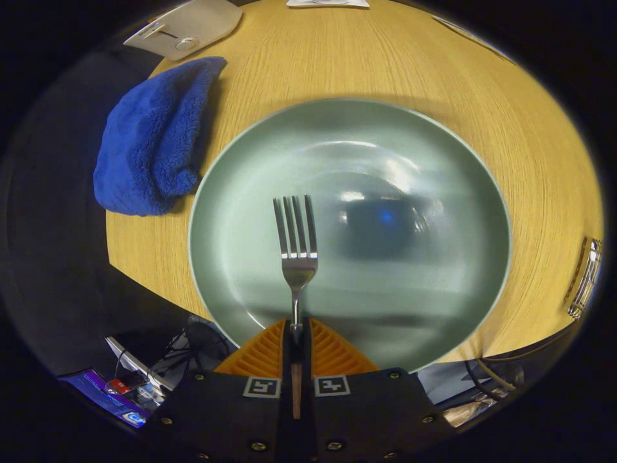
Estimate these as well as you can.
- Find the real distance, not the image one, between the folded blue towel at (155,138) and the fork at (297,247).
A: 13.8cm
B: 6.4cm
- A
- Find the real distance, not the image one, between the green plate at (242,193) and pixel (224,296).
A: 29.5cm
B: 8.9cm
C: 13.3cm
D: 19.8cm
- B
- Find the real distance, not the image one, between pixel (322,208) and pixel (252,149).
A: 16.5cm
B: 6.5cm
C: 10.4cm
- B
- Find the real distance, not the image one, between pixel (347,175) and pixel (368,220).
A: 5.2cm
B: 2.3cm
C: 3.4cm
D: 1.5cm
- C
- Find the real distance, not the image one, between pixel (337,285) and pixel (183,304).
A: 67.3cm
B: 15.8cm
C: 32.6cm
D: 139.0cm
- B
